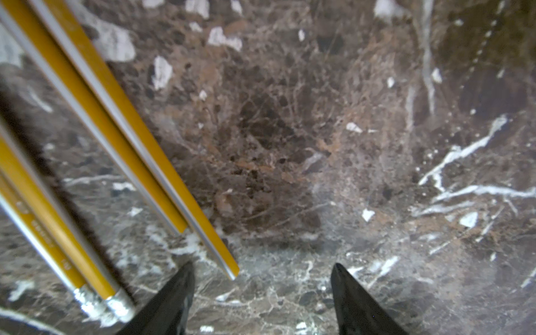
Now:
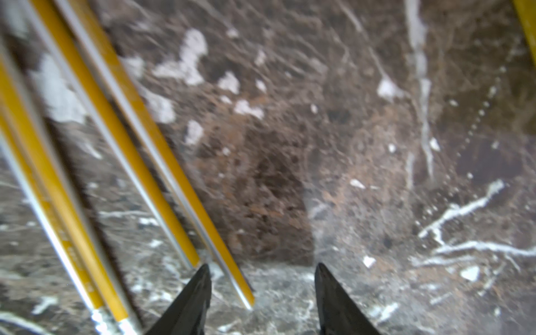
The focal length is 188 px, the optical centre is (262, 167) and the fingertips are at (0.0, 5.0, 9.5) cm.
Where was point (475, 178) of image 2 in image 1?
[478, 114]
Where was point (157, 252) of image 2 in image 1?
[138, 221]
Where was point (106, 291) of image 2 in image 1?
[87, 269]
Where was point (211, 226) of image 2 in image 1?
[185, 190]
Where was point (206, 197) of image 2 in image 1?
[185, 153]
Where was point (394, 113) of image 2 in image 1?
[393, 38]
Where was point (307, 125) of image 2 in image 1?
[295, 58]
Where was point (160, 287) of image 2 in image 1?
[148, 260]
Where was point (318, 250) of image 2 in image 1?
[314, 206]
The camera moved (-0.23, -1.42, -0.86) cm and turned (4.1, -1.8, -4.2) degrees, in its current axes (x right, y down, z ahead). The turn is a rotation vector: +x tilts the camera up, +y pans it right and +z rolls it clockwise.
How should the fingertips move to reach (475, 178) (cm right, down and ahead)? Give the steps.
Same point in image 1: (478, 114)
Lens distortion: small, but non-square pixels can throw off triangulation
Estimated depth ≈ 9.2 cm
Right of the camera = (x − centre x) × depth ÷ focal length = (475 − 262) × 9.2 ÷ 188 = 10.4 cm
Down from the camera = (y − centre y) × depth ÷ focal length = (178 − 167) × 9.2 ÷ 188 = 0.5 cm
Offset = (right, down, depth) − fingertips = (10.4, 0.5, 9.2) − (0.0, 5.0, 9.5) = (10.4, -4.5, -0.3) cm
Would the fingertips close on that exact spot? no
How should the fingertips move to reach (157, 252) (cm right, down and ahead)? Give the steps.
Same point in image 1: (138, 221)
Lens distortion: small, but non-square pixels can throw off triangulation
Estimated depth ≈ 9.0 cm
Right of the camera ≈ -5.0 cm
Down from the camera ≈ 3.8 cm
Offset = (right, down, depth) − fingertips = (-5.0, 3.8, 9.0) − (0.0, 5.0, 9.5) = (-5.0, -1.2, -0.5) cm
Would the fingertips close on that exact spot? no
